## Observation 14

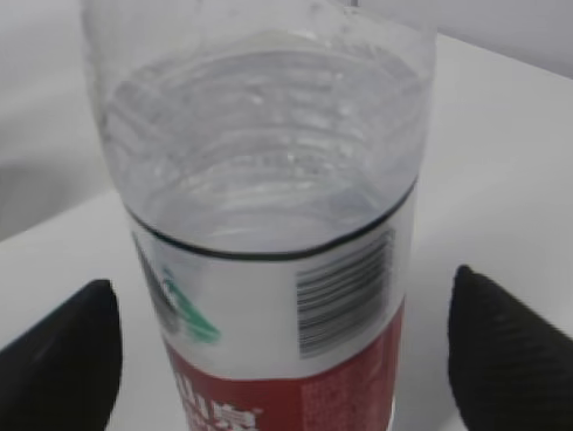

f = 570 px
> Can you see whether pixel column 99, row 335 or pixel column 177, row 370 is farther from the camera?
pixel column 177, row 370
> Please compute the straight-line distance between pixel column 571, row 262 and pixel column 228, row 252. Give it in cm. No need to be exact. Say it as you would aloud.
twenty-one centimetres
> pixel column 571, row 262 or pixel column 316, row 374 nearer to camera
pixel column 316, row 374
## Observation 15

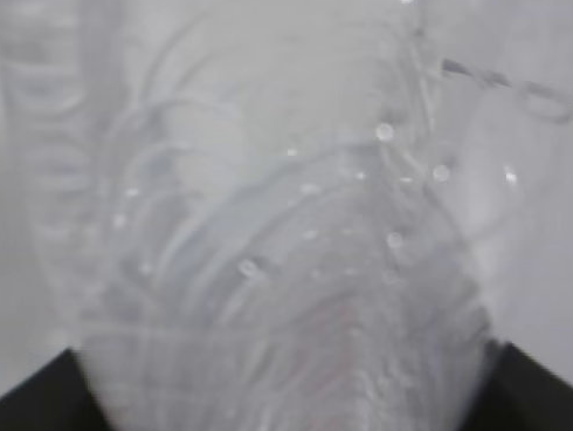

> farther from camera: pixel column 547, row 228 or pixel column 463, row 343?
pixel column 547, row 228
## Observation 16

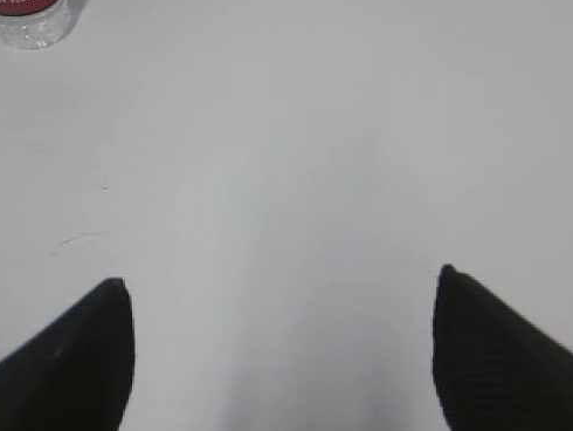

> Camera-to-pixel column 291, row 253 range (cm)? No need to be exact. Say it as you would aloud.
thirty-seven centimetres
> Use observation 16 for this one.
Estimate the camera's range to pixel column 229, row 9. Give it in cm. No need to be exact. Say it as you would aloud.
fifty centimetres
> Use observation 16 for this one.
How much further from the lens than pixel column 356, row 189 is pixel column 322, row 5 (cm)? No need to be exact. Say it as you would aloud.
eleven centimetres
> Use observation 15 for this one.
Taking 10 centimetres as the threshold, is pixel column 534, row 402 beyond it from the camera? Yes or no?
no
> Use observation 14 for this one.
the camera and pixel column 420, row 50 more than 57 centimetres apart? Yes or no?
no
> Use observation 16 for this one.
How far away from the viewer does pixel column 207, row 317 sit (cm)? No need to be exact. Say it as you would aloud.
thirty-four centimetres
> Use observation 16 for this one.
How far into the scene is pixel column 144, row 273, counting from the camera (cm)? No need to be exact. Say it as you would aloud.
thirty-six centimetres
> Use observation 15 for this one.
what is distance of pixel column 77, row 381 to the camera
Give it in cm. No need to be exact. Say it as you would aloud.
eight centimetres
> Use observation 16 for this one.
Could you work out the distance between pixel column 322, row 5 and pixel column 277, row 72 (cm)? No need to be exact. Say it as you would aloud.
ten centimetres
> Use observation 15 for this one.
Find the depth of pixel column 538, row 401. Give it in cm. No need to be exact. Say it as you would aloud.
eight centimetres
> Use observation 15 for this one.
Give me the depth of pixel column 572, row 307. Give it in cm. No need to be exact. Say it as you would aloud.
thirty centimetres
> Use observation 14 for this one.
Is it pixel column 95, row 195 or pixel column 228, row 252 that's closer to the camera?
pixel column 228, row 252
